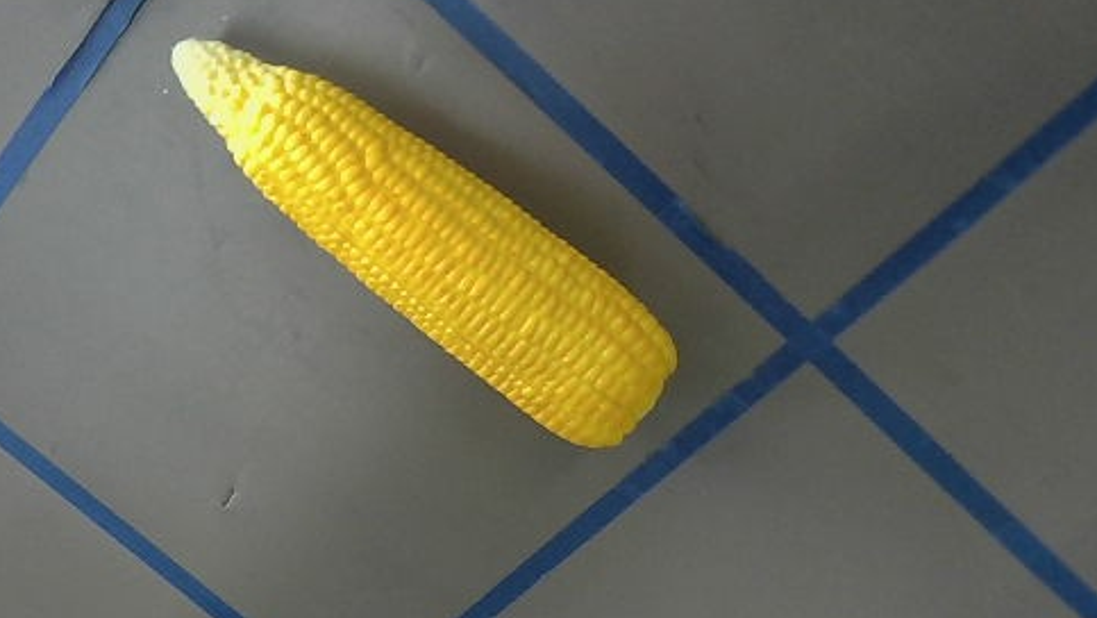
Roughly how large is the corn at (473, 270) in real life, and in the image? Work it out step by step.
Physical size ≈ 18.1 cm
Endpoints: (181, 43), (649, 407)
Size in pixels = √((649 − 181)² + (407 − 43)²) = 593 px
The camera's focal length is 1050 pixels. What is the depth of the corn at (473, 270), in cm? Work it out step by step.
Depth = focal length × physical size / size in pixels = 1050 × 18.1 / 593 = 32.0 cm
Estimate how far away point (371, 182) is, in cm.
30.9
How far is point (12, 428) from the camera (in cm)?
41.1
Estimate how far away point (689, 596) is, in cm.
39.1
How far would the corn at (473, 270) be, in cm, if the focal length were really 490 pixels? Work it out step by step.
Depth = focal length × physical size / size in pixels = 490 × 18.1 / 593 = 15.0 cm
